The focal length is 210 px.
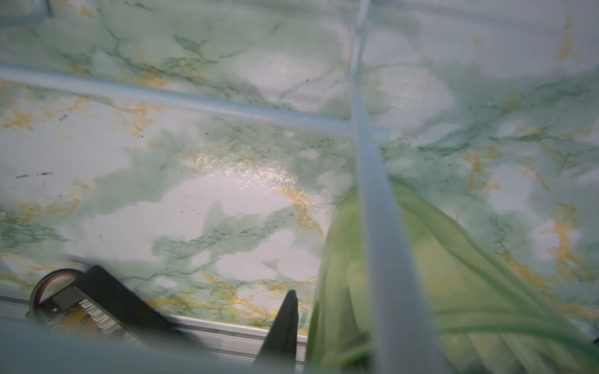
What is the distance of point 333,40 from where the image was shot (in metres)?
0.10

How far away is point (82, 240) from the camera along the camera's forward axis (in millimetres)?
158

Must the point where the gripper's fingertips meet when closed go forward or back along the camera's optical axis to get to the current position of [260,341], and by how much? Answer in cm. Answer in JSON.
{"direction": "back", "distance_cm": 2.9}

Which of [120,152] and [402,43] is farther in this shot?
[120,152]

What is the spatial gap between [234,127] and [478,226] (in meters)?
0.17

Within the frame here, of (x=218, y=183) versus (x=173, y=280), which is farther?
(x=173, y=280)

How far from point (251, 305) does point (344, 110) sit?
0.17m

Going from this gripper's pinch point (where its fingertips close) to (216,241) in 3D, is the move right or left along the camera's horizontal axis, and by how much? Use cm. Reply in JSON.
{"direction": "left", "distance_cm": 7.2}

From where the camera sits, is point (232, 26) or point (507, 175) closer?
point (232, 26)

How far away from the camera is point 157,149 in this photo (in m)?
0.13

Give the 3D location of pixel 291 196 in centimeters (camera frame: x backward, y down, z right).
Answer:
(-13.6, 0.9, -1.6)

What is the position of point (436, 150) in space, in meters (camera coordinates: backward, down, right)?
(-0.120, -0.017, 0.068)

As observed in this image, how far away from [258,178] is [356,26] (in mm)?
92

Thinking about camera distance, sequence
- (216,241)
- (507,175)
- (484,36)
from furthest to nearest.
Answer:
1. (216,241)
2. (507,175)
3. (484,36)

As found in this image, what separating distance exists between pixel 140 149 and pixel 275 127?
8.6 cm

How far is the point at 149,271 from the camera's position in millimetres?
169

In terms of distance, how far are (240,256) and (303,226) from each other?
0.184 ft

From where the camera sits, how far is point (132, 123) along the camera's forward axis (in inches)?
4.77

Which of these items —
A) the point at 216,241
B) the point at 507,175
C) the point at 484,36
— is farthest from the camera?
the point at 216,241

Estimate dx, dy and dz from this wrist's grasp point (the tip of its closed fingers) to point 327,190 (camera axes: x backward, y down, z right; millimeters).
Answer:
(-39, -45, 8)

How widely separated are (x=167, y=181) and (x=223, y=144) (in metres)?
0.05

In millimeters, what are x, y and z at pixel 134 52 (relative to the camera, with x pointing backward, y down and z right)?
(-106, -62, -93)

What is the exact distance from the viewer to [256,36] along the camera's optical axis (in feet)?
0.33

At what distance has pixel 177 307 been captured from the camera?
0.19 meters

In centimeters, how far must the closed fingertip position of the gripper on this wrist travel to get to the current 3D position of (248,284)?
9.7

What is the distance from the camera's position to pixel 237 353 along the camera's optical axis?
0.693ft

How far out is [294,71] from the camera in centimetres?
10.7
